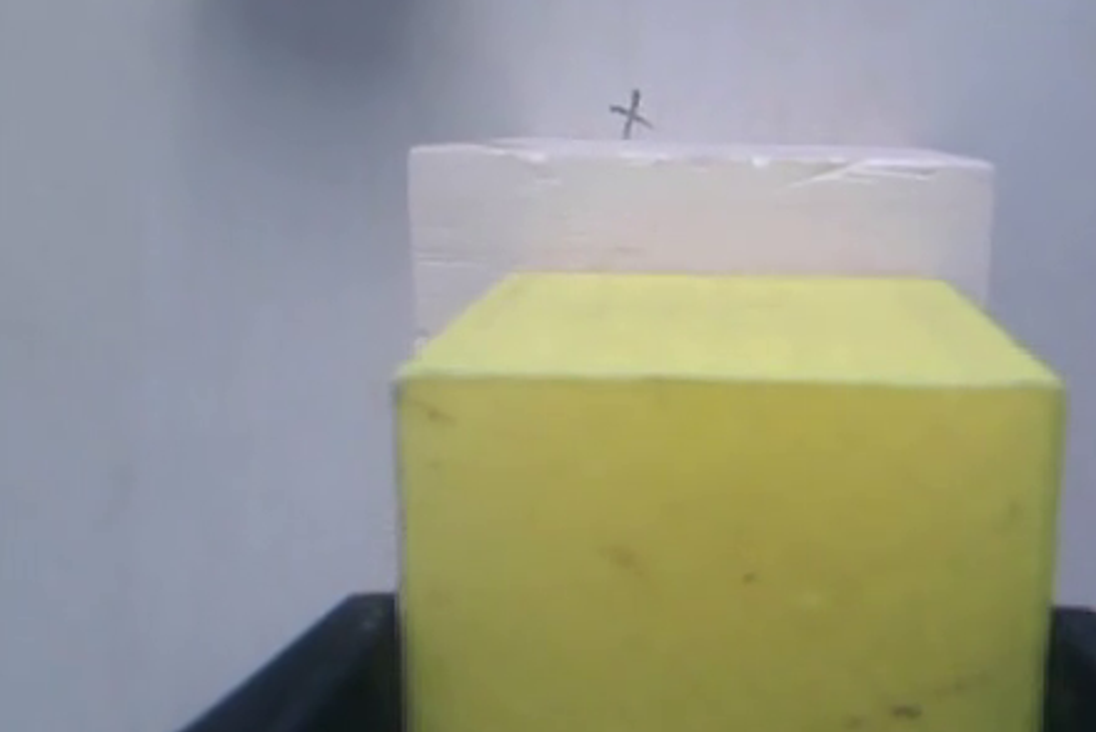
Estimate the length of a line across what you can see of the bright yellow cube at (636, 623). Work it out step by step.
Actual size ≈ 5.8 cm
Edges: (405, 621), (1046, 629)
Size in pixels = √((1046 - 405)² + (629 - 621)²) = 641 px
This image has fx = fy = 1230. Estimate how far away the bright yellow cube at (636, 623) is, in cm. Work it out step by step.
Distance from the camera = focal length × actual size / size in pixels = 1230 × 5.8 / 641 = 11.1 cm
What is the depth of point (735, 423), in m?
0.11
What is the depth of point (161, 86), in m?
0.25
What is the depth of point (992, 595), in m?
0.11
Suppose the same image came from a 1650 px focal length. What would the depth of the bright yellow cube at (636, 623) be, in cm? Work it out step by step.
Distance from the camera = focal length × actual size / size in pixels = 1650 × 5.8 / 641 = 14.9 cm
